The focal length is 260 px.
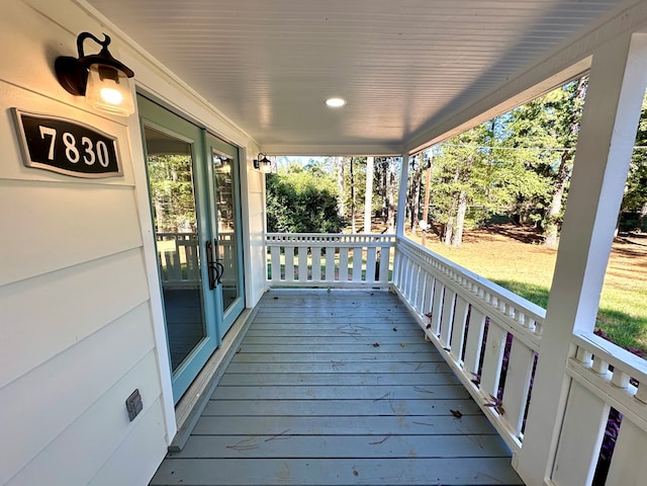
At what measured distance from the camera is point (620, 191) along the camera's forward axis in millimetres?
1012

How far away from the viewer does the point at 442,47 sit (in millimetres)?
1243

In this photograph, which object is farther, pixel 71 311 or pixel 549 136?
pixel 549 136

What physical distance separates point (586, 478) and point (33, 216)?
7.38 ft

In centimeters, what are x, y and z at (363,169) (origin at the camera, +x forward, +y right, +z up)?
(1002, 151, 278)

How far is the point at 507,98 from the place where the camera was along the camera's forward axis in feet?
5.37

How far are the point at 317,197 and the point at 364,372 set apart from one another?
504cm

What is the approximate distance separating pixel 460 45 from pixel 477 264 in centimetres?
585

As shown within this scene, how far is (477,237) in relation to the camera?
833 cm

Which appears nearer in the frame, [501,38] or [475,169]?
[501,38]

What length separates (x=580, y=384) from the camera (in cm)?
110

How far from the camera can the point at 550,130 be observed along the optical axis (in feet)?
22.0

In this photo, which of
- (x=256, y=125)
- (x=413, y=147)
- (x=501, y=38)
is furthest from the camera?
(x=413, y=147)

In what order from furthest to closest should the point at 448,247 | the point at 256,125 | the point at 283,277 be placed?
1. the point at 448,247
2. the point at 283,277
3. the point at 256,125

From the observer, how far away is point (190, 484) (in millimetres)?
1369

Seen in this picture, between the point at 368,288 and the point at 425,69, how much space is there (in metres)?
3.25

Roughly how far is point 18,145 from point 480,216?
9.44 metres

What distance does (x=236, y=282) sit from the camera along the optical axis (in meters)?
3.14

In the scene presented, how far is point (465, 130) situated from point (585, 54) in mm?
1344

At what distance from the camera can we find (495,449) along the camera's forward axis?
1568 millimetres

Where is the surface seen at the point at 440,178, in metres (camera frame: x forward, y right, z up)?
(8.52, 3.76, 2.07)

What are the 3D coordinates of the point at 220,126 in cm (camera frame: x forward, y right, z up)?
(239, -93, 106)
